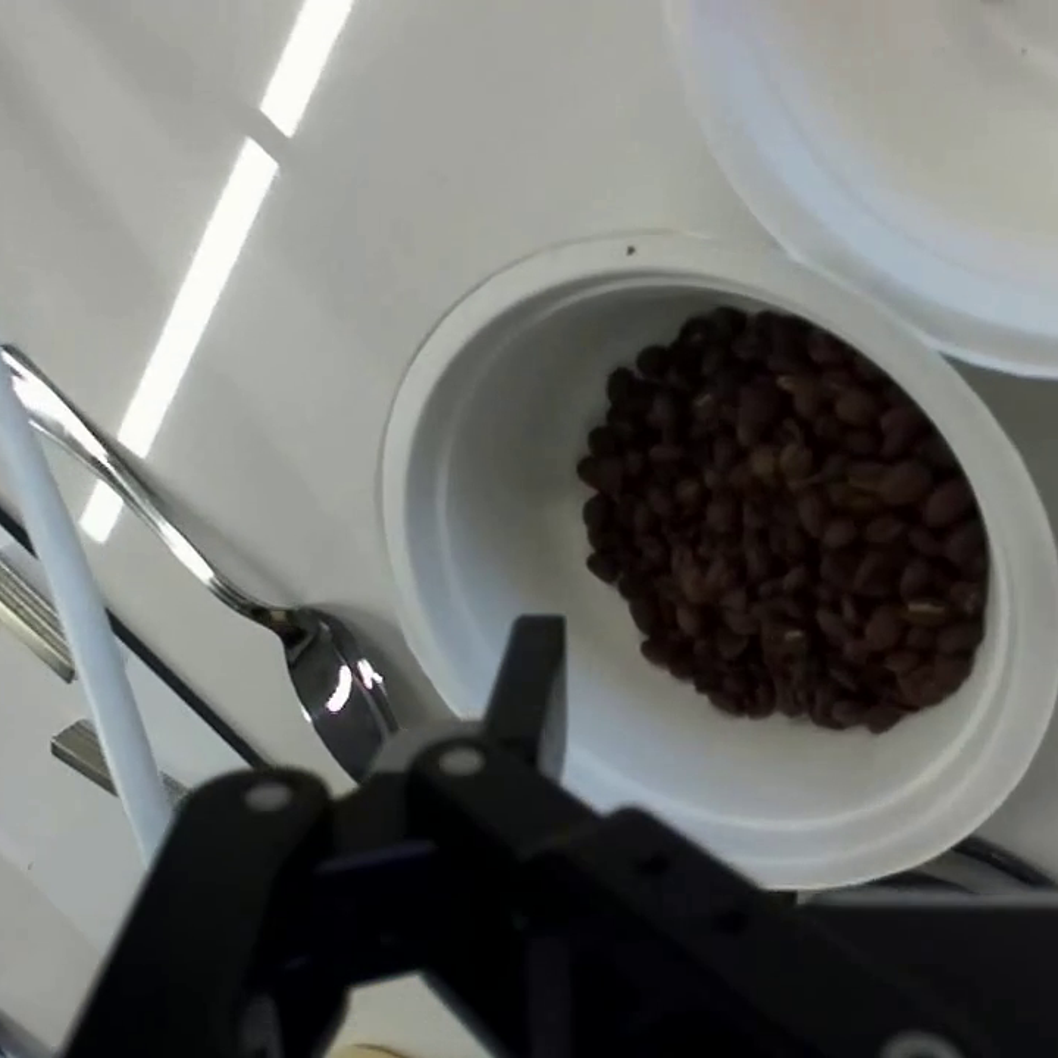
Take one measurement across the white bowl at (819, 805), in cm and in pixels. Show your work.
Real size ≈ 15.2 cm
Opposite edges: (401, 387), (1049, 711)
Size in the image = √((1049 − 401)² + (711 − 387)²) = 724 px
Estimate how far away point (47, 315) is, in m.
0.36
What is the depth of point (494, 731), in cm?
12.4
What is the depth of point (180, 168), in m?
0.31
